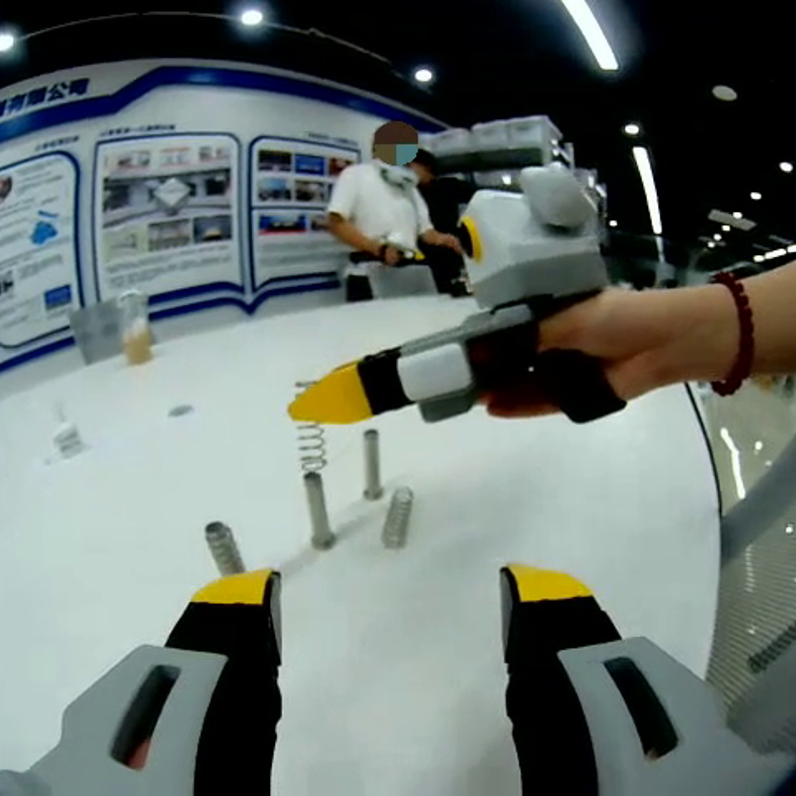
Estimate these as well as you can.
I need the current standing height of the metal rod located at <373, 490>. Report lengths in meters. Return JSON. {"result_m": 0.056}
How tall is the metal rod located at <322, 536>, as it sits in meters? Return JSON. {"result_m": 0.057}
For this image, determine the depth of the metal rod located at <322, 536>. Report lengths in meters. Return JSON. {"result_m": 0.224}
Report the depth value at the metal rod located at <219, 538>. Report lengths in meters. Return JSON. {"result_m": 0.162}
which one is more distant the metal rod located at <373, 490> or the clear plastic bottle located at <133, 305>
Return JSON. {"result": "clear plastic bottle"}
